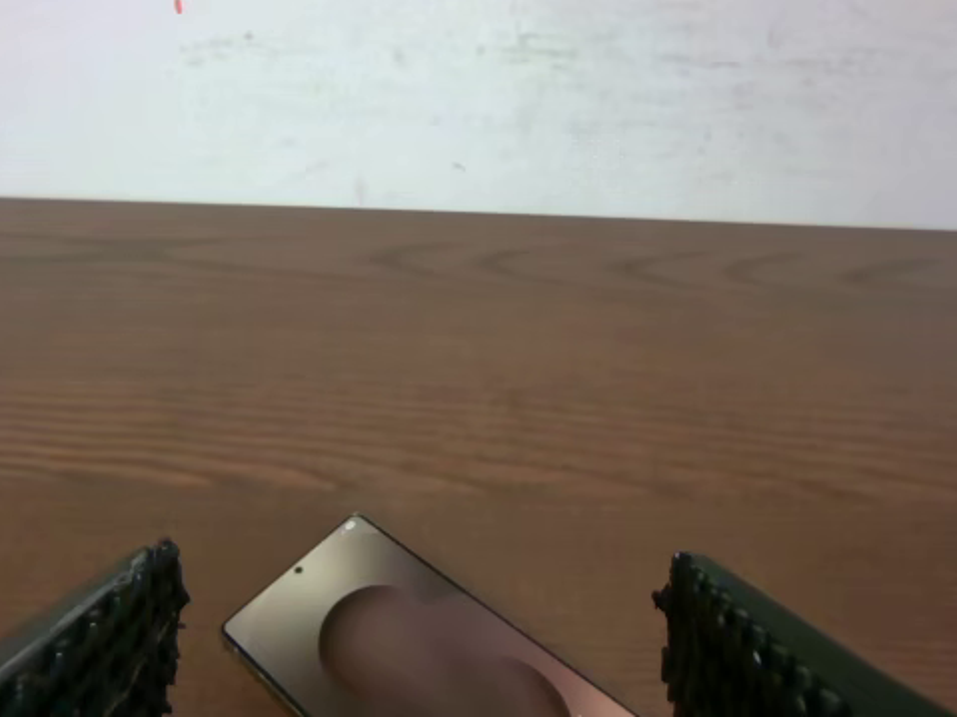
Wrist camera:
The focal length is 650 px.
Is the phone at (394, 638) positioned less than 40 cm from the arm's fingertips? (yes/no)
yes
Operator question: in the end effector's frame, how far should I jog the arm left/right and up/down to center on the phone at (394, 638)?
left: 1.6 cm; down: 13.4 cm
